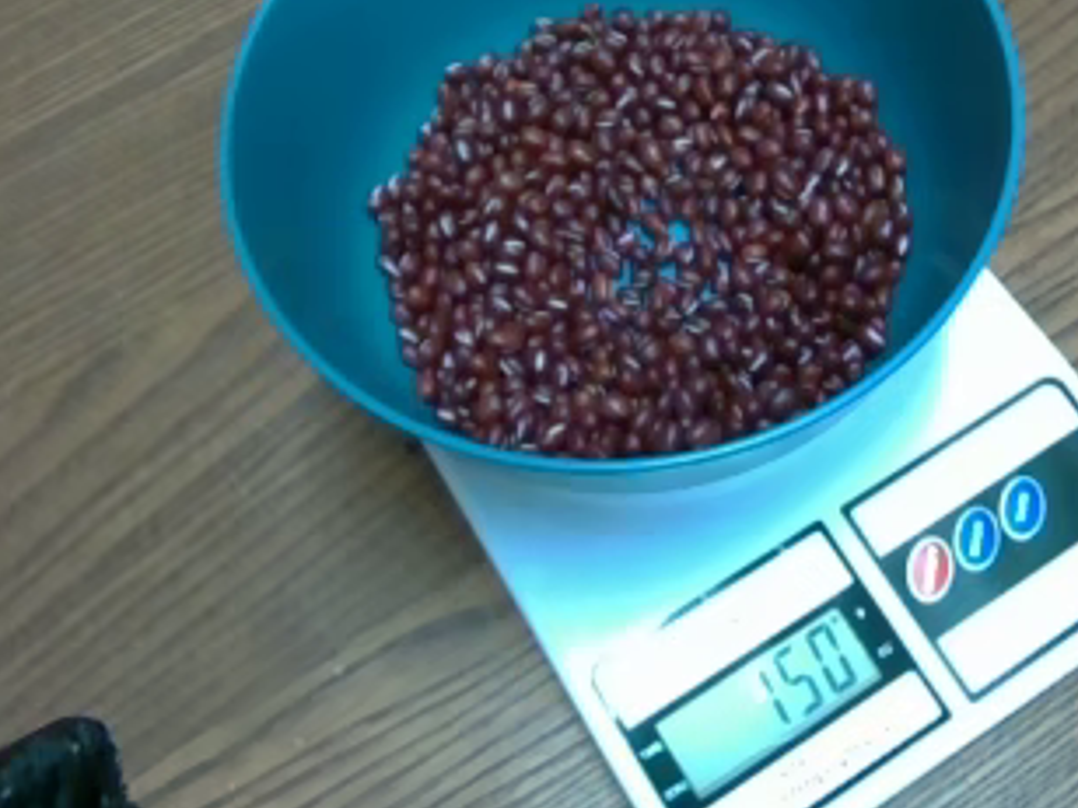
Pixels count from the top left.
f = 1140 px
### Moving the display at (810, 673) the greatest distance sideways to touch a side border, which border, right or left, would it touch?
left

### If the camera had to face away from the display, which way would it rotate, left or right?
left

